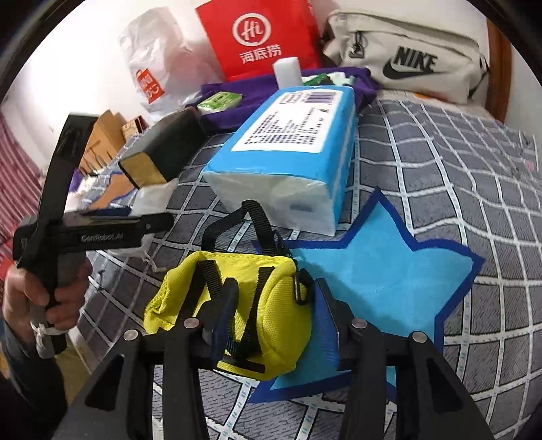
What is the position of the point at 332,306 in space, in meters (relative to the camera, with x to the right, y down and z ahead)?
(0.025, 0.034, 0.085)

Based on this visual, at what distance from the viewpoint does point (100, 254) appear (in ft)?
0.671

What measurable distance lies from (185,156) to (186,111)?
0.072m

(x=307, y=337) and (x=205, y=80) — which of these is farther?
(x=205, y=80)

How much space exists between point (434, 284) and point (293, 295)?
0.283 ft

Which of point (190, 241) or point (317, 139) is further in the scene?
point (190, 241)

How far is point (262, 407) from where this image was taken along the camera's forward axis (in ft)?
0.276

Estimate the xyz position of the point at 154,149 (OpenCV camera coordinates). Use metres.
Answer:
(-0.145, -0.098, 0.207)

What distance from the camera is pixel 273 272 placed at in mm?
107

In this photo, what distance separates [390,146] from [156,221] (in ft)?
0.804

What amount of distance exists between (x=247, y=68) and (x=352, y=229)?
0.447 m

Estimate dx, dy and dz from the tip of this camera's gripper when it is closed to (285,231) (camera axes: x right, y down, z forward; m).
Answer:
(0.006, -0.036, 0.027)

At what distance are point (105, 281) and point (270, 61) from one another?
1.596ft

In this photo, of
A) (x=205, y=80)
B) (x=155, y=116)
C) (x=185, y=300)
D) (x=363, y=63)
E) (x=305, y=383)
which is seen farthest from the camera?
(x=155, y=116)

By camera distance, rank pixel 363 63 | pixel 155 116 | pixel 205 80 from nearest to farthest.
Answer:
pixel 363 63 → pixel 205 80 → pixel 155 116

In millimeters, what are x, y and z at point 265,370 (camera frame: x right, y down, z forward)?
(-5, 71, 88)

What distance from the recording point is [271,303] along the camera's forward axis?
0.096 metres

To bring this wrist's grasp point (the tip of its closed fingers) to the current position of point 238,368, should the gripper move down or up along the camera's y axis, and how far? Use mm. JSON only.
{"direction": "down", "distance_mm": 35}

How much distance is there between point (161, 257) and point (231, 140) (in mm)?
121

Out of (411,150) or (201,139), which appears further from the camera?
(201,139)

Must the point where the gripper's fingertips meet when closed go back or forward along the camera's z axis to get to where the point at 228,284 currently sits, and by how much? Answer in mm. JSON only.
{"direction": "back", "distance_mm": 25}

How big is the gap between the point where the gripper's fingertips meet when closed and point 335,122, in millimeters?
120

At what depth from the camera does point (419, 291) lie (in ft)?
0.319

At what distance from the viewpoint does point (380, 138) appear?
0.641ft

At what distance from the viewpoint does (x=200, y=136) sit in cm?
28.0

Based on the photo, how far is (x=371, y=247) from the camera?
0.418ft

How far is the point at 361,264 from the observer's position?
4.83 inches
